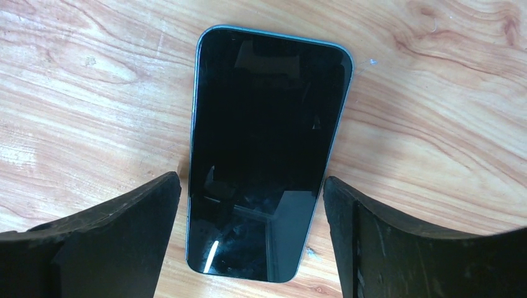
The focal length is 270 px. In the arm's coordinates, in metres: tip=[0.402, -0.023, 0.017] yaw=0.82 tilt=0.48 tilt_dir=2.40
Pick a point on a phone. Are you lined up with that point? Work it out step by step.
Phone: pixel (273, 81)
Going straight down, the gripper lands at: (250, 179)
Error right in the picture ≈ 0.013 m
Error up in the picture ≈ 0.053 m
Picture right, in the arm's axes = (cos(yaw), sin(yaw)) = (cos(0.82), sin(0.82)) = (0.682, 0.731)
Picture up, in the arm's axes = (-sin(yaw), cos(yaw)) = (-0.731, 0.682)
Move = error right * picture right + error up * picture up = 0.013 * (0.682, 0.731) + 0.053 * (-0.731, 0.682) = (-0.030, 0.046) m
Target = tip + move = (0.402, -0.023) + (-0.030, 0.046) = (0.372, 0.023) m
Distance to move = sqrt((-0.030)^2 + 0.046^2) = 0.055 m
Lined up (within 0.02 m)? 0.055 >= 0.02, so no
